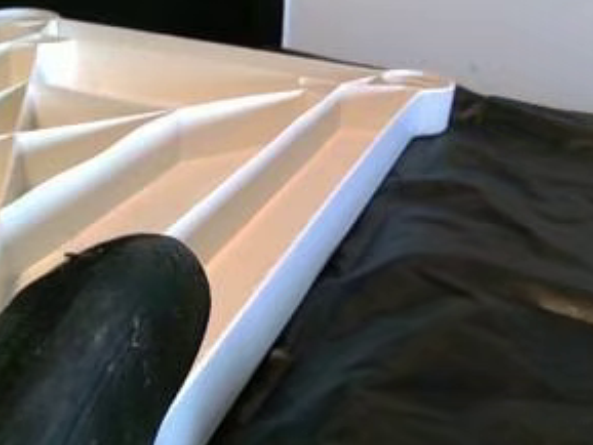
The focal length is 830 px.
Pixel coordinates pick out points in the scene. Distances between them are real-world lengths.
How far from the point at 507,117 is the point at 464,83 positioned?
0.17 meters

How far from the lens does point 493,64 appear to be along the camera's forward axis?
76.0cm

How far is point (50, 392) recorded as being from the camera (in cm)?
7.0

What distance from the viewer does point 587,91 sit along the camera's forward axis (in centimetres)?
73.7

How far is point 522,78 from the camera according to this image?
755 millimetres

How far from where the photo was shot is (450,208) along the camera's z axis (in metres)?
0.48

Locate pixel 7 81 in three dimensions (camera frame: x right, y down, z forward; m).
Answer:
(-0.200, -0.100, 0.594)

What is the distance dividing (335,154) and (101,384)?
43.7cm

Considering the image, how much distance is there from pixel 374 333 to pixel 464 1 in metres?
0.51

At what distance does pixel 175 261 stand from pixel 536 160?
49.2cm

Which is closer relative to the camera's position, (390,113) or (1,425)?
(1,425)

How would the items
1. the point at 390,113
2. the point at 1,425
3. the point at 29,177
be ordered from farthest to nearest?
the point at 390,113 → the point at 29,177 → the point at 1,425

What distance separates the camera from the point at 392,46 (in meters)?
0.79

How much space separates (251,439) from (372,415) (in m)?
0.04

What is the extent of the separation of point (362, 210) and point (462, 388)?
170 mm

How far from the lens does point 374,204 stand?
0.48 m

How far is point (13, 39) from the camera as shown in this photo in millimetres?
618

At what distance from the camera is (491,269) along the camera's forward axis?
40.4 cm

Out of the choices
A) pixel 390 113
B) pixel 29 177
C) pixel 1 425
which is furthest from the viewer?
pixel 390 113

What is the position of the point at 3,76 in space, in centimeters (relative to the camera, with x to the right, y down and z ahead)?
(-20.3, -10.3, 59.3)

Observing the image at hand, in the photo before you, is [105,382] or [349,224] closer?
[105,382]

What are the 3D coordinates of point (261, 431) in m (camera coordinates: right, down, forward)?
(-0.010, 0.066, 0.271)
